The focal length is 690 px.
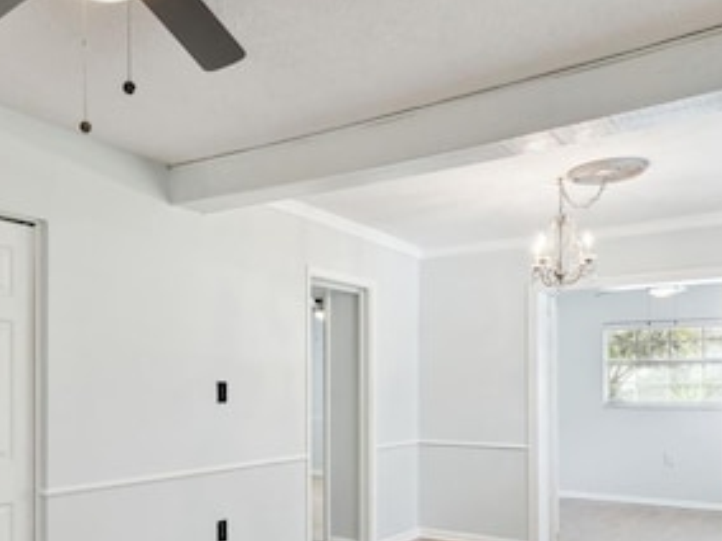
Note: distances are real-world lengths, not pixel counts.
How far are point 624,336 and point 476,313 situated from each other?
3105mm

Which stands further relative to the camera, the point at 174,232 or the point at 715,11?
the point at 174,232

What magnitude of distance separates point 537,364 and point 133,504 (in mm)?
3418

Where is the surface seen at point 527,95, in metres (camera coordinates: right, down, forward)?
(0.61, -0.64, 2.83)

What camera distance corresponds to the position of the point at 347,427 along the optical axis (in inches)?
213

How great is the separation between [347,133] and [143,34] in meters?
1.11

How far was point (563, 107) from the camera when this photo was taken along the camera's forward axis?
2753 millimetres

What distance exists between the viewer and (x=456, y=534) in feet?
18.5

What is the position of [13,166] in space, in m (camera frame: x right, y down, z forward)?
(-1.51, -0.44, 2.96)

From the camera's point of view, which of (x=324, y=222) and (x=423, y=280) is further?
(x=423, y=280)

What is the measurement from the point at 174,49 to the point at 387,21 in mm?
742

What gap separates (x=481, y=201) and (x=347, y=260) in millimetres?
1082

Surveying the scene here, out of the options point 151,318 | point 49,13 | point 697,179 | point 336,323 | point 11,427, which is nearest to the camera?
point 49,13

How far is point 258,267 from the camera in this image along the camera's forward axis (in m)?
4.34

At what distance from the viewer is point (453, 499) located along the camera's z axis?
18.8 ft

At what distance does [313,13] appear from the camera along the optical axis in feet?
7.62

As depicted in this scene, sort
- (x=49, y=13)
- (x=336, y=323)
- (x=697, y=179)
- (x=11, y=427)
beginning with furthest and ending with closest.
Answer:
(x=336, y=323) → (x=697, y=179) → (x=11, y=427) → (x=49, y=13)

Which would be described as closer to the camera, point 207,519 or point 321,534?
point 207,519

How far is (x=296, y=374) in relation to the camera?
456 centimetres

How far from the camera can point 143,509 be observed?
10.9 feet

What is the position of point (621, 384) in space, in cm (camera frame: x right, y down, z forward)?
(292, 136, 812)

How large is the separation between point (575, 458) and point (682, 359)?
1.60 meters

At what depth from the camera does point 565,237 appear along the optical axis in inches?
167
